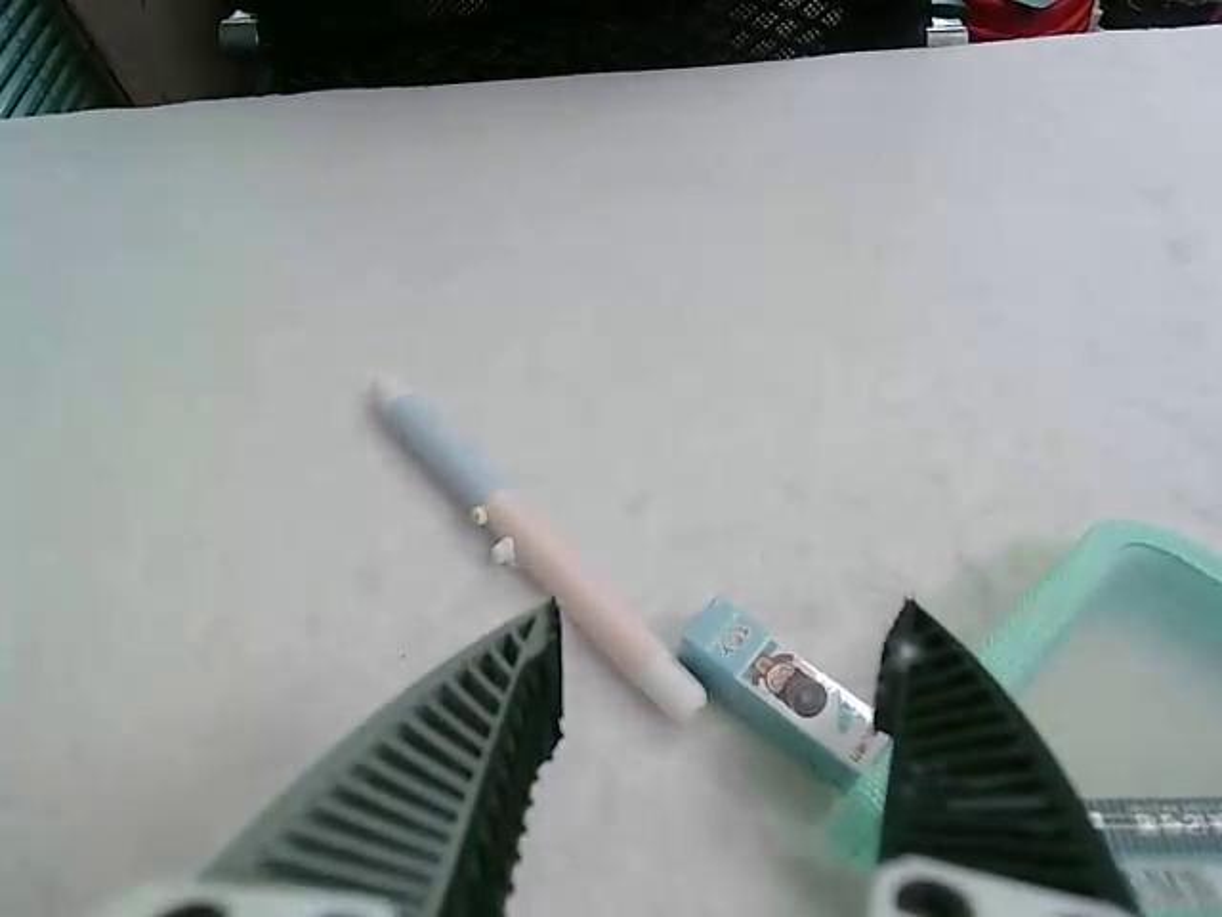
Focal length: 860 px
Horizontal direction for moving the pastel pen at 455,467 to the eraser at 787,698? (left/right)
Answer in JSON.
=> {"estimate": "right"}
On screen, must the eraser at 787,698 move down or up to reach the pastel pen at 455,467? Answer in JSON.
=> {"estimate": "up"}
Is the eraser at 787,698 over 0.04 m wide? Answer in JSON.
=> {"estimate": false}
